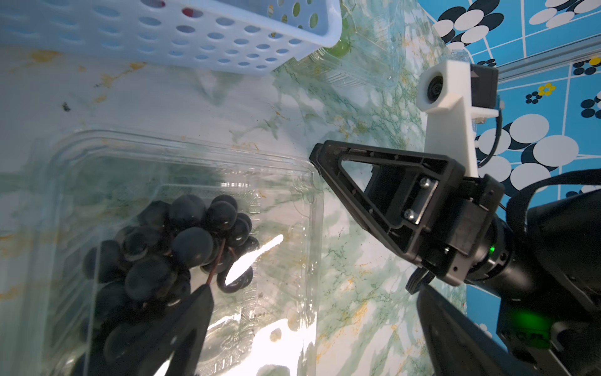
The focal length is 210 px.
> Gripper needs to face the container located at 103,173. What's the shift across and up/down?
4.9 inches to the left, then 1.3 inches up
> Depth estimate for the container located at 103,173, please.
Roughly 4.9 inches
